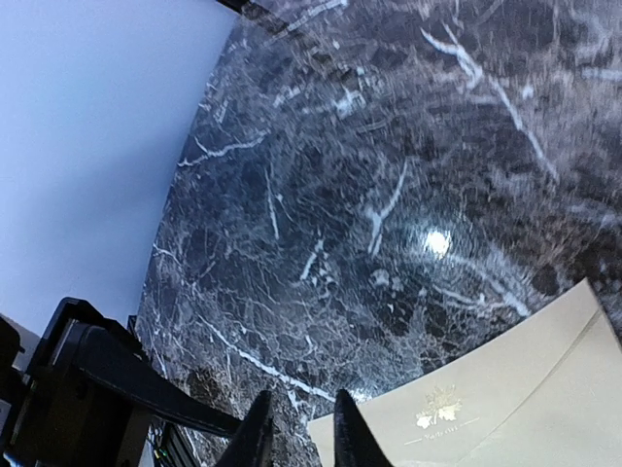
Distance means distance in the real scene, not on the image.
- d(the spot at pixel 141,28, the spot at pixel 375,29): 48.6 cm
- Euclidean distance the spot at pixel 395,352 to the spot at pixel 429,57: 22.1 cm
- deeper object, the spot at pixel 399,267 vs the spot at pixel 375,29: The spot at pixel 375,29
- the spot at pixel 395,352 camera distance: 20.3 cm
